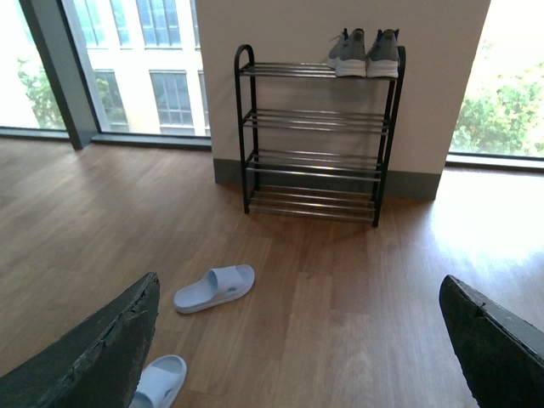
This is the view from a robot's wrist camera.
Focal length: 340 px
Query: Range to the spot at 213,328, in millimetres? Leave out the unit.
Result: 822
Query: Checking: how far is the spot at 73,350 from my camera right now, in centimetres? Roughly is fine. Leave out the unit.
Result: 7
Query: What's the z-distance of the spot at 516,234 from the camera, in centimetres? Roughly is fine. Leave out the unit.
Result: 115
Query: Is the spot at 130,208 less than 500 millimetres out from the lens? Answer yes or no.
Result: no
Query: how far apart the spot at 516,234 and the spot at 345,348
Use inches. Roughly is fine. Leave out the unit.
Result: 31
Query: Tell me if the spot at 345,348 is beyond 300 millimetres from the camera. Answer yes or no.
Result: yes
